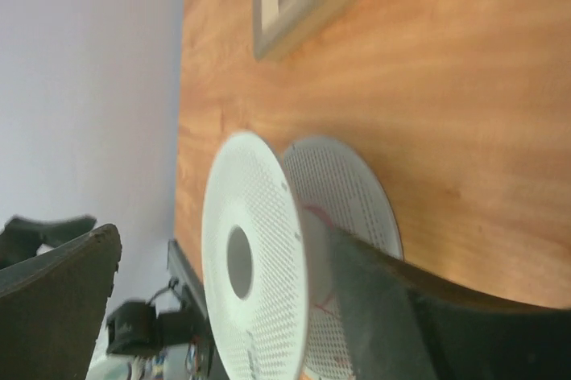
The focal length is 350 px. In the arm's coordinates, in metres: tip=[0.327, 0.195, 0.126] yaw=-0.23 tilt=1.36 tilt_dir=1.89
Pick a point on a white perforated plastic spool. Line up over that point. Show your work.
White perforated plastic spool: at (337, 185)
Going straight down, the gripper lands at: (418, 230)
Gap right in the image ≈ -0.065 m
Gap up in the image ≈ 0.033 m
Image right, in the arm's axes = (cos(yaw), sin(yaw)) = (cos(-0.23), sin(-0.23)) = (0.974, -0.228)
Image up, in the arm's axes = (-sin(yaw), cos(yaw)) = (0.228, 0.974)
Move = gap right · image right + gap up · image up = -0.065 · (0.974, -0.228) + 0.033 · (0.228, 0.974) = (-0.056, 0.047) m
Goal = tip + move = (0.327, 0.195) + (-0.056, 0.047) = (0.271, 0.242) m
Length of the move = √((-0.056)² + 0.047²) = 0.073 m
Lined up to begin with (within 0.02 m)? 0.073 ≥ 0.02, so no
